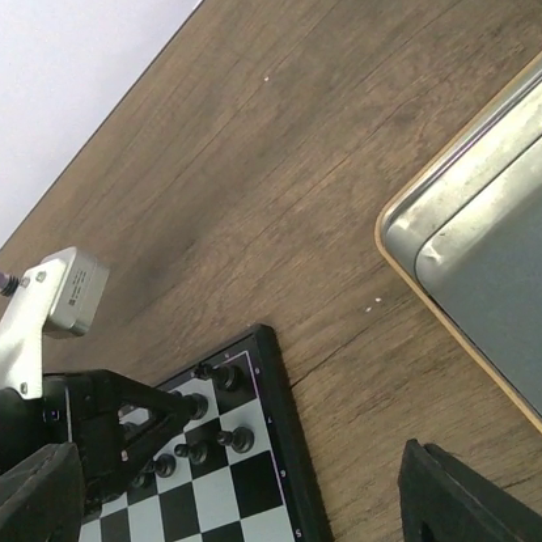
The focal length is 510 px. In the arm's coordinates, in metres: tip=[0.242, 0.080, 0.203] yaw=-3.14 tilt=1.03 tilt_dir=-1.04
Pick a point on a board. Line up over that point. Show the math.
Board: at (229, 532)
Where the gripper would land: (511, 497)
Offset right in the picture ≈ -0.151 m
Offset up in the picture ≈ -0.018 m
Picture right, in the arm's axes = (cos(yaw), sin(yaw)) = (cos(-3.14), sin(-3.14)) = (-1.000, -0.002)
Picture up, in the arm's axes = (-sin(yaw), cos(yaw)) = (0.002, -1.000)
Move = offset right · picture right + offset up · picture up = -0.151 · (-1.000, -0.002) + (-0.018) · (0.002, -1.000) = (0.151, 0.018) m
Goal = tip + move = (0.242, 0.080) + (0.151, 0.018) = (0.393, 0.098) m
Length of the move = √(0.151² + 0.018²) = 0.152 m
Lined up already (within 0.02 m)? 0.152 ≥ 0.02, so no
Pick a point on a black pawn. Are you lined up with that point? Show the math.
Black pawn: at (241, 437)
Where the gripper would land: (511, 497)
Offset right in the picture ≈ -0.136 m
Offset up in the picture ≈ 0.034 m
Picture right, in the arm's axes = (cos(yaw), sin(yaw)) = (cos(-3.14), sin(-3.14)) = (-1.000, -0.002)
Picture up, in the arm's axes = (-sin(yaw), cos(yaw)) = (0.002, -1.000)
Move = offset right · picture right + offset up · picture up = -0.136 · (-1.000, -0.002) + 0.034 · (0.002, -1.000) = (0.136, -0.034) m
Goal = tip + move = (0.242, 0.080) + (0.136, -0.034) = (0.378, 0.046) m
Length of the move = √(0.136² + (-0.034)²) = 0.140 m
Lined up (within 0.02 m)? 0.140 ≥ 0.02, so no
